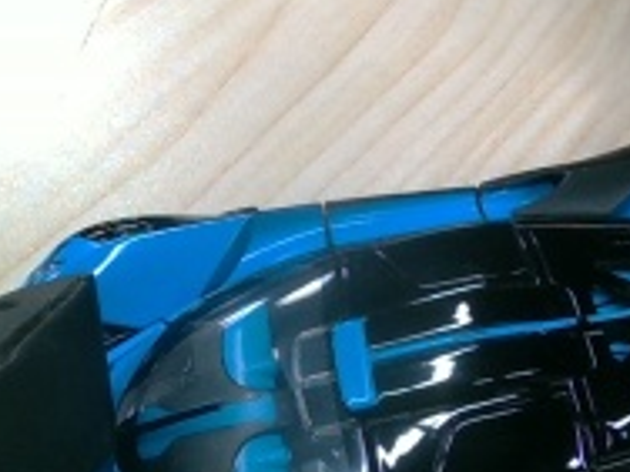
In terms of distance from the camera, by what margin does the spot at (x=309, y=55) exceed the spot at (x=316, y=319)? I'd say 2.7in.
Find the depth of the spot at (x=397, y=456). Looks like 3.3in.
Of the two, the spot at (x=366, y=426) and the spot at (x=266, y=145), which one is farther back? the spot at (x=266, y=145)
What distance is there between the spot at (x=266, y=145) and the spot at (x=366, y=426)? It comes to 3.1in.
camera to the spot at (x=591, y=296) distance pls 3.6in or so.
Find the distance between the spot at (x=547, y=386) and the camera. 3.3in, roughly.
